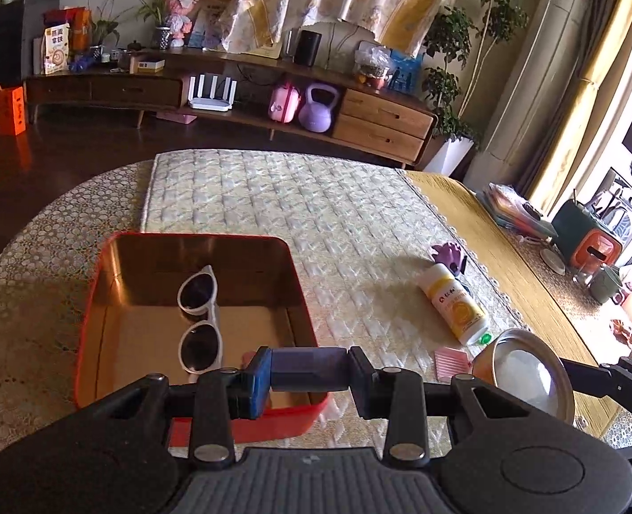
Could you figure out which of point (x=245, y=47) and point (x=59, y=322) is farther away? Point (x=245, y=47).
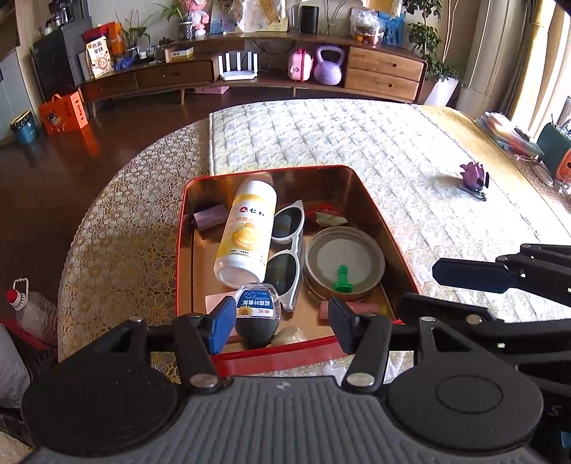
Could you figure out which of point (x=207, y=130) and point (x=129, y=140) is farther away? Point (x=129, y=140).
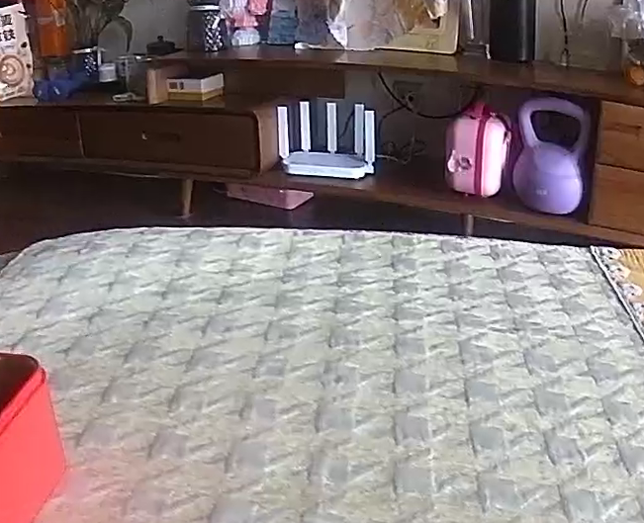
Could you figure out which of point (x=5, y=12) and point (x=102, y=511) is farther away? Point (x=5, y=12).
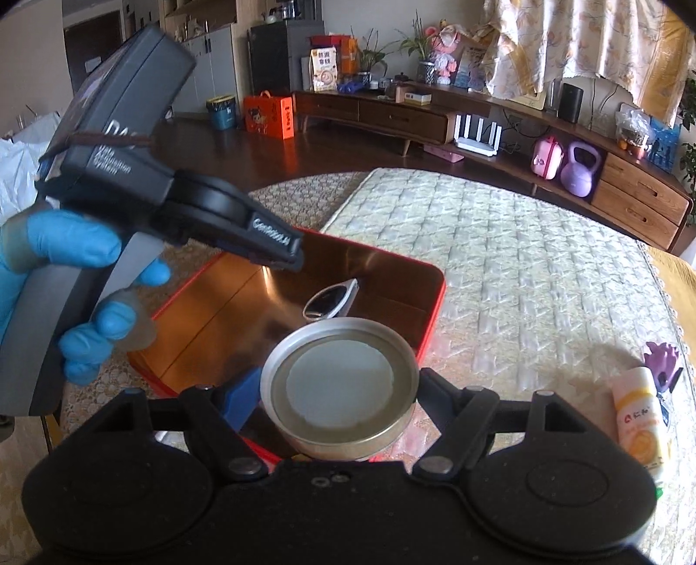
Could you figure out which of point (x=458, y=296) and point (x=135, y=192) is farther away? Point (x=458, y=296).
